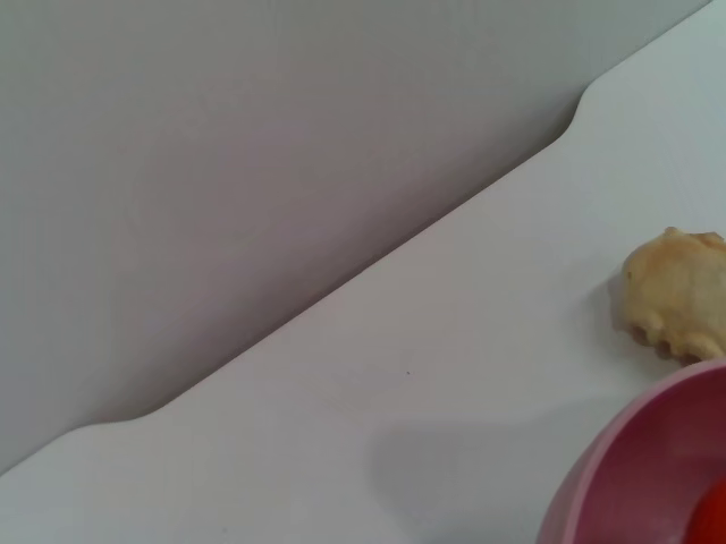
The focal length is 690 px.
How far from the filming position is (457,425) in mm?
357

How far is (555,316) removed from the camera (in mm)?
383

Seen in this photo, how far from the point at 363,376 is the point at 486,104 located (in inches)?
7.55

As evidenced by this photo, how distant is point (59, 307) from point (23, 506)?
0.404 feet

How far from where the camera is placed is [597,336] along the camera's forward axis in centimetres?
37.0

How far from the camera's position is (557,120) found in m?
0.497

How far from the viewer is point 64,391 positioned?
384mm

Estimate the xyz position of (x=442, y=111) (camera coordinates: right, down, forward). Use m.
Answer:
(0.053, -0.100, 0.422)

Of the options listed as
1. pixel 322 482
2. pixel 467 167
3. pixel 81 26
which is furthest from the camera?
pixel 467 167

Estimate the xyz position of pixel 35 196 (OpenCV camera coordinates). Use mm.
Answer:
(-139, -34, 303)

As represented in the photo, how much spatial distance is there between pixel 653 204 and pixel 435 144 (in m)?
0.135

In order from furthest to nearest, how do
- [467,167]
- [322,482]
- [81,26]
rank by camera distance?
[467,167], [322,482], [81,26]

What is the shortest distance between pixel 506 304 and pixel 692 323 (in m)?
0.100

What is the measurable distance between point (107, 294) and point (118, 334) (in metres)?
0.032

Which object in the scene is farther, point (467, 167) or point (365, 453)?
point (467, 167)

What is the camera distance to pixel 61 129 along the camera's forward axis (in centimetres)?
29.1

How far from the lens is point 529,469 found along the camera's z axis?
334 mm

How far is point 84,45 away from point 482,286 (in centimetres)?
24.5

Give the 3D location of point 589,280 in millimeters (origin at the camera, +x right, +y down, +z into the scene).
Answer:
(132, 3, 392)

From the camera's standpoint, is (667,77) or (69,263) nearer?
(69,263)

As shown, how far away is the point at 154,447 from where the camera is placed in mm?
390

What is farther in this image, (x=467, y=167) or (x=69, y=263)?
(x=467, y=167)

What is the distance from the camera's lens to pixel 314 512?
34.6 centimetres
